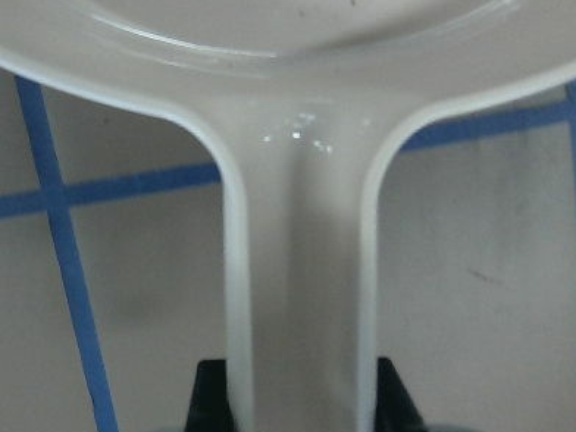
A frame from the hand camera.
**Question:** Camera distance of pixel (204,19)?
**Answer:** I'd say 7.4 in.

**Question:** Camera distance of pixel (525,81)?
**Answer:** I'd say 5.6 in.

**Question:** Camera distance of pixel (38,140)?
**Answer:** I'd say 11.4 in.

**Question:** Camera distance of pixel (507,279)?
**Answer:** I'd say 13.0 in.

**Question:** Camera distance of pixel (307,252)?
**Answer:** I'd say 5.7 in.

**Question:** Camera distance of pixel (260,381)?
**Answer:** I'd say 5.4 in.

